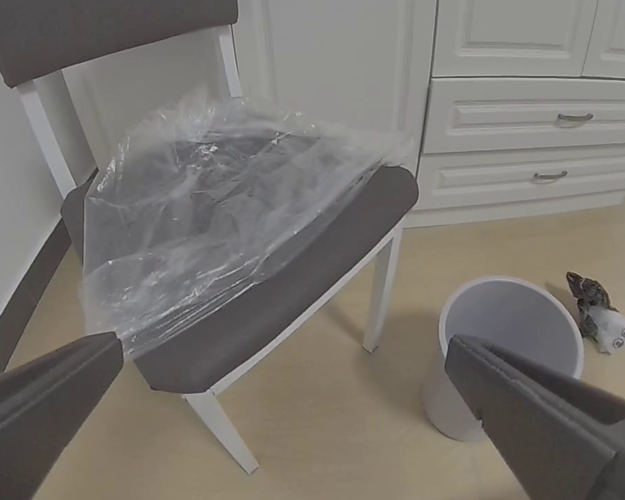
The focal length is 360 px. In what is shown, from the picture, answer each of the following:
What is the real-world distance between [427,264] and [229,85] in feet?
2.13

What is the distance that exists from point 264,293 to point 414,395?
1.664 feet

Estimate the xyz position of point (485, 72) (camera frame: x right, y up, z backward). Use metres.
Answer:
(0.379, 0.359, -0.661)

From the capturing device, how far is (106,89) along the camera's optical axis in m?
0.63

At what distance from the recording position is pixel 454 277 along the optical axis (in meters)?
0.89

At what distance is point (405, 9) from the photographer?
56.1cm

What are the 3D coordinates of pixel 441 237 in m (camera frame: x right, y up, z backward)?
(0.358, 0.027, -0.980)

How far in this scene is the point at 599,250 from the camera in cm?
89.8

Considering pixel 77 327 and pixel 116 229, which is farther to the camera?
pixel 77 327

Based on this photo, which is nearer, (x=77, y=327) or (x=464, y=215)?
(x=77, y=327)

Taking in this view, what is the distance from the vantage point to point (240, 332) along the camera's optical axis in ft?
0.98

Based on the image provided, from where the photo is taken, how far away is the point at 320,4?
1.801 ft

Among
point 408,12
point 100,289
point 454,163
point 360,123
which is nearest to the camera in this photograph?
point 100,289

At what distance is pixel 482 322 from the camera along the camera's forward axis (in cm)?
63.8

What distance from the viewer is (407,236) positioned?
992 millimetres

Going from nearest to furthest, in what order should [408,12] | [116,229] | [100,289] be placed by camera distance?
[100,289] < [116,229] < [408,12]

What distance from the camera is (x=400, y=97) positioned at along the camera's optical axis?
69.9 cm

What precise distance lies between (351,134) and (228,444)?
1.452 feet

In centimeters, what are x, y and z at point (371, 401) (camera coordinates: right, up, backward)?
(11.5, -29.5, -68.9)

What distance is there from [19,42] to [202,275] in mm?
367

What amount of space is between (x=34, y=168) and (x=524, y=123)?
1.27 metres

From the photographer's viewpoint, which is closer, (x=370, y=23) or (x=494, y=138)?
(x=370, y=23)

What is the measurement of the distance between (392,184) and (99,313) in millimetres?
349
